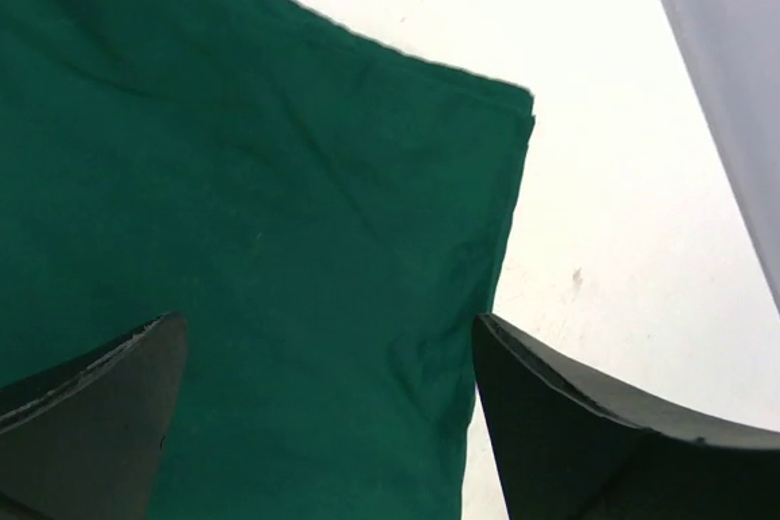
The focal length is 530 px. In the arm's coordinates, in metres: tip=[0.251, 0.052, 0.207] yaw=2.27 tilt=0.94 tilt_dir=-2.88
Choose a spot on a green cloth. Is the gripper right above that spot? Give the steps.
Green cloth: at (154, 139)
Going straight down, the gripper lands at: (203, 278)
Offset right in the image ~ -0.024 m
Offset up in the image ~ 0.066 m
Image right, in the arm's axes = (cos(yaw), sin(yaw)) = (cos(2.27), sin(2.27)) = (-0.644, 0.765)
Image up, in the arm's axes = (-sin(yaw), cos(yaw)) = (-0.765, -0.644)
Move = offset right * image right + offset up * image up = -0.024 * (-0.644, 0.765) + 0.066 * (-0.765, -0.644) = (-0.035, -0.061) m
Target = tip + move = (0.251, 0.052) + (-0.035, -0.061) = (0.216, -0.009) m
Distance to move = sqrt((-0.035)**2 + (-0.061)**2) = 0.070 m
Lined up (within 0.02 m)? 0.070 >= 0.02, so no
